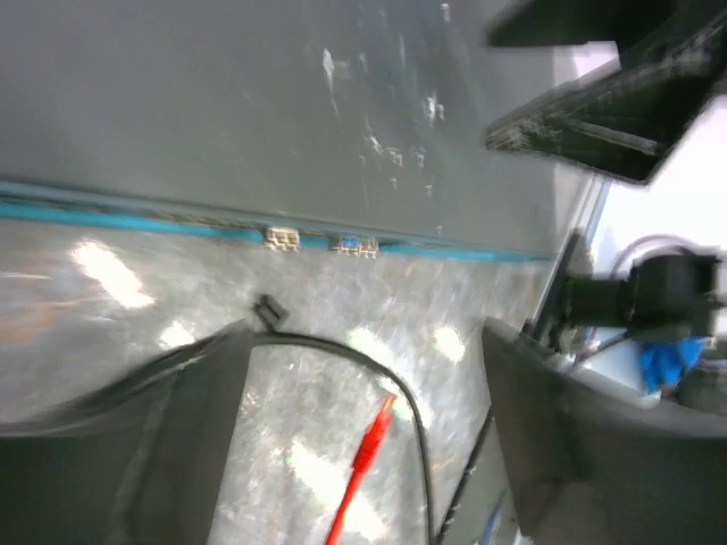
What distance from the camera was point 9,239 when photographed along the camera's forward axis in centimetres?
14.9

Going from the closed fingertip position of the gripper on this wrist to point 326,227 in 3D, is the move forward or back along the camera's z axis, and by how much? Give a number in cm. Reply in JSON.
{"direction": "forward", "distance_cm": 4.8}

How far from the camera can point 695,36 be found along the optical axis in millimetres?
168

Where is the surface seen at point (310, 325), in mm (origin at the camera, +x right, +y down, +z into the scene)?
(-33, 28, 246)

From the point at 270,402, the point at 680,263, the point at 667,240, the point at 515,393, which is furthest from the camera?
the point at 667,240

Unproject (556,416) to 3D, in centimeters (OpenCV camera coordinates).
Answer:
(3.9, 3.0, 9.2)

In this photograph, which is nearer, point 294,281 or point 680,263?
point 294,281

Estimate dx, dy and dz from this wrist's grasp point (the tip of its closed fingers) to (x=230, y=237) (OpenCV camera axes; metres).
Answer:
(-0.065, -0.036, 0.061)

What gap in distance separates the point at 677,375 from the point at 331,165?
869 millimetres

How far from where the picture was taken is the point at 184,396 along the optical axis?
3.86 inches

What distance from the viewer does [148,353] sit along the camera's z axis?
0.598 ft

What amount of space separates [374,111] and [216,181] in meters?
0.099

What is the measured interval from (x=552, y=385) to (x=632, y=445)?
29 millimetres

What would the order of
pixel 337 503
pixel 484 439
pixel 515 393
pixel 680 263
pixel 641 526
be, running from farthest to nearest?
pixel 680 263
pixel 484 439
pixel 337 503
pixel 515 393
pixel 641 526

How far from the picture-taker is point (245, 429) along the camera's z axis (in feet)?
0.706

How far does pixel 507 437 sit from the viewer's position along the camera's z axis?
0.125 meters

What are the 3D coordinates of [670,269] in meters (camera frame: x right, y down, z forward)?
(0.291, -0.004, 0.425)

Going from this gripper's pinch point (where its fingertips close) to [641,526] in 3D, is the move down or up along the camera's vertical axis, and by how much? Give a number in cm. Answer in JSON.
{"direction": "down", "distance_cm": 2.0}

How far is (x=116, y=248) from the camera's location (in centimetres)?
17.4

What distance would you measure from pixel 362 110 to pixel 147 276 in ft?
0.408

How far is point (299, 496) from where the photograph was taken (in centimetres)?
23.8

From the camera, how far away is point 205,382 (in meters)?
0.109

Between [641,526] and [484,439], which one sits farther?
[484,439]

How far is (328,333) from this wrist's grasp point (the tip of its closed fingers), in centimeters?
11.0

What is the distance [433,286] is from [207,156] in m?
0.211

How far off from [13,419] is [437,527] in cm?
28.5
